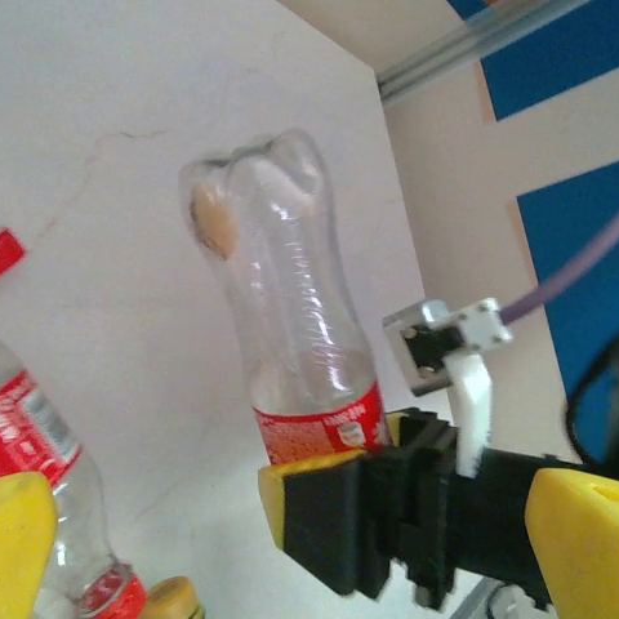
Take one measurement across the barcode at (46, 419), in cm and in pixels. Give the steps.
Physical size: about 3.3 cm
Opposite edges: (28, 395), (74, 456)
Apparent size = sqrt((74 - 28)^2 + (456 - 395)^2) = 76 px
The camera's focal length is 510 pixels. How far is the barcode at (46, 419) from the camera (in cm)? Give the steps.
Distance from the camera = focal length * physical size / apparent size = 510 * 3.3 / 76 = 22.1 cm
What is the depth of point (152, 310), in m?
0.34
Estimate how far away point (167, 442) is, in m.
0.33
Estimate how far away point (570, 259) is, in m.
0.64
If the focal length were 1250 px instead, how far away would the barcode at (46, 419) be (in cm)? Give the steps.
Distance from the camera = focal length * physical size / apparent size = 1250 * 3.3 / 76 = 54.3 cm
